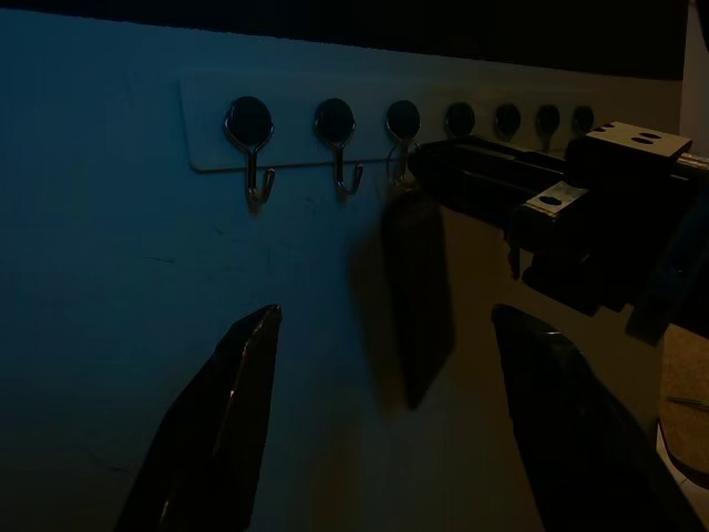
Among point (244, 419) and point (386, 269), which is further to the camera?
point (386, 269)

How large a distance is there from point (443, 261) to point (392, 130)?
80 millimetres

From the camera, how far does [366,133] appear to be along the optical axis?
232 mm

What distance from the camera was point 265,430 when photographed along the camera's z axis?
0.310 feet

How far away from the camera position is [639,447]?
6.6cm

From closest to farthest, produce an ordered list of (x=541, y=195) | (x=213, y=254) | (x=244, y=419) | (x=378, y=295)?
(x=244, y=419)
(x=541, y=195)
(x=213, y=254)
(x=378, y=295)

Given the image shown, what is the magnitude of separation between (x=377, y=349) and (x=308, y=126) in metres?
0.127

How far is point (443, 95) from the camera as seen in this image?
26.1cm

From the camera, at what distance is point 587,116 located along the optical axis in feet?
1.108

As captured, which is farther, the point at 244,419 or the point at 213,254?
the point at 213,254

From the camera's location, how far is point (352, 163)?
0.754 feet

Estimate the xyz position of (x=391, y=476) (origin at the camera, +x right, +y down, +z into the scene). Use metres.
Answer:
(0.022, 0.128, 0.268)

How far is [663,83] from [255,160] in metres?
0.420

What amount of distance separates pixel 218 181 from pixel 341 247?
0.072 m

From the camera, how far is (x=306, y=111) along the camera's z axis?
210 mm

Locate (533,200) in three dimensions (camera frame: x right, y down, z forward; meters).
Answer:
(0.059, -0.022, 0.146)

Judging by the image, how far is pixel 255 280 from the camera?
0.672 feet

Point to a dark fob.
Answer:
[417, 299]
